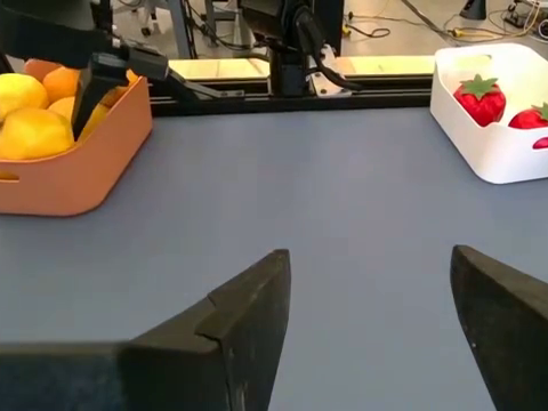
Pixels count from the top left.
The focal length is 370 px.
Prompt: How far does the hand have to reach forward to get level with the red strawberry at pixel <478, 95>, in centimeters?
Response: 36.4 centimeters

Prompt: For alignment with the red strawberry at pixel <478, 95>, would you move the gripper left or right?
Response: Right

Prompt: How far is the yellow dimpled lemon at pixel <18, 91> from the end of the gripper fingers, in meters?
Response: 0.416 meters

